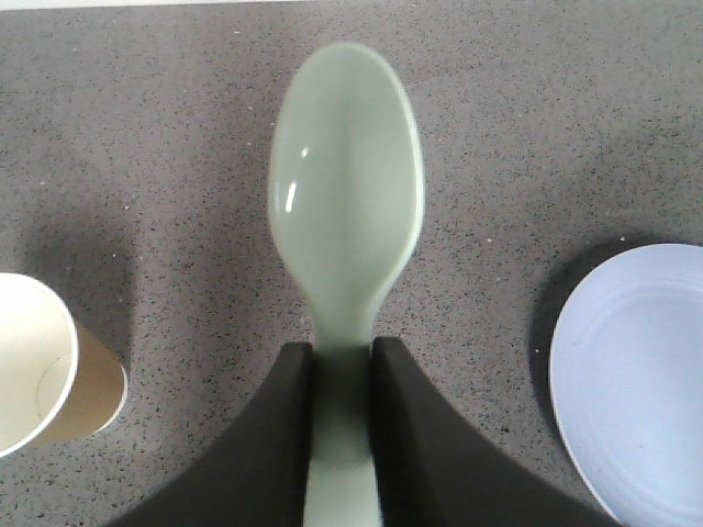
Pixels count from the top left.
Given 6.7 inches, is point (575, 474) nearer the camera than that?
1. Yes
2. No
2. No
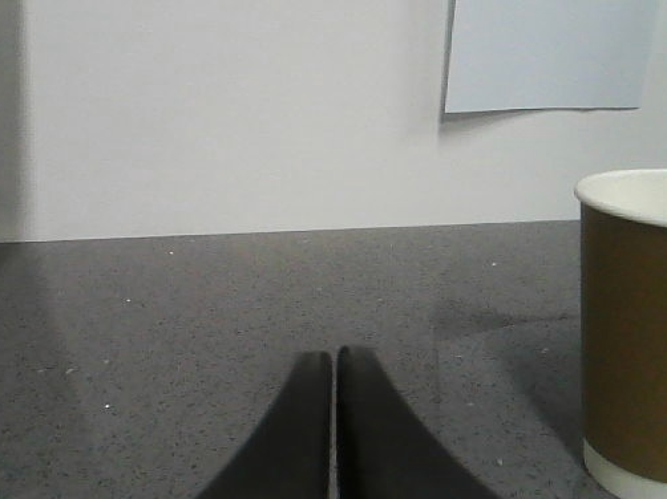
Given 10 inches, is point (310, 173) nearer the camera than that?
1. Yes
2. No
2. No
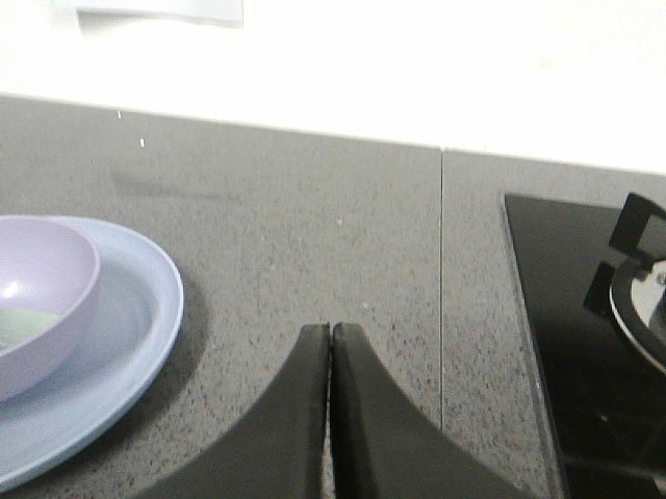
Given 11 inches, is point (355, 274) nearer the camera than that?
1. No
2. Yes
1. No
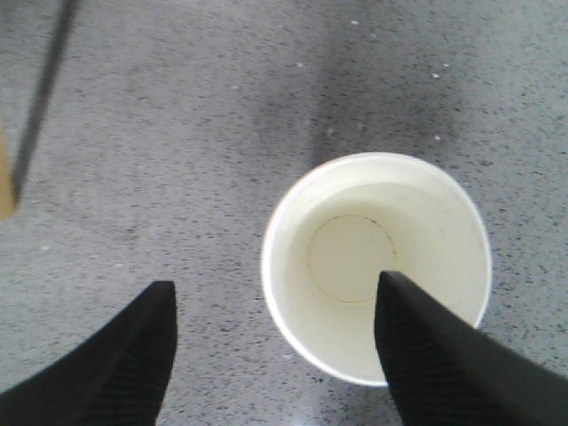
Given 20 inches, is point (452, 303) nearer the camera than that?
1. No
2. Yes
2. Yes
